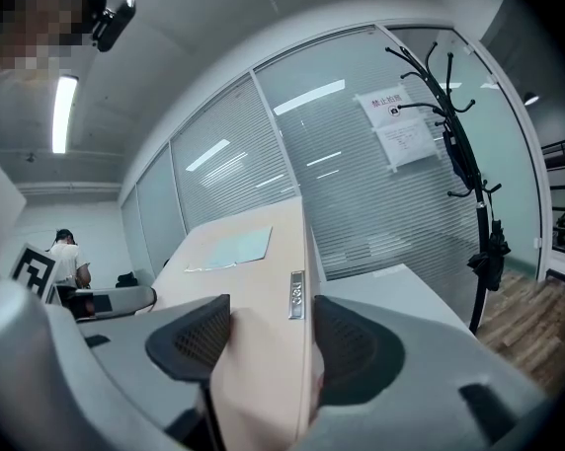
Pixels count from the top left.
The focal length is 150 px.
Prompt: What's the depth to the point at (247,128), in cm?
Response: 90.0 cm

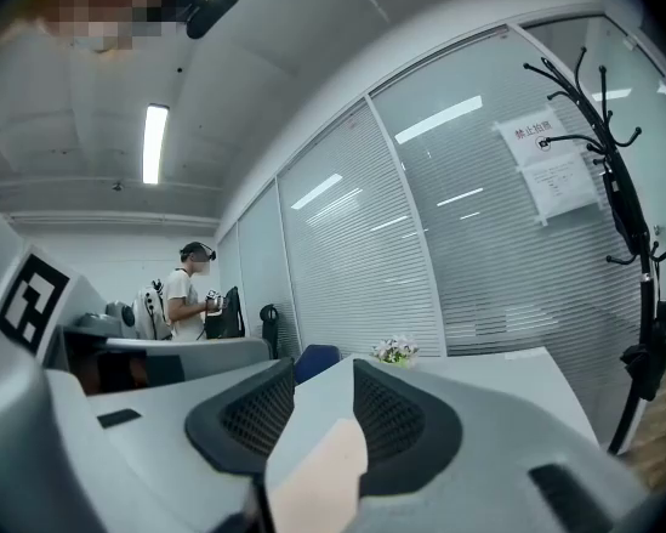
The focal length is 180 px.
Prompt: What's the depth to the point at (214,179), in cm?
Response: 282.2 cm

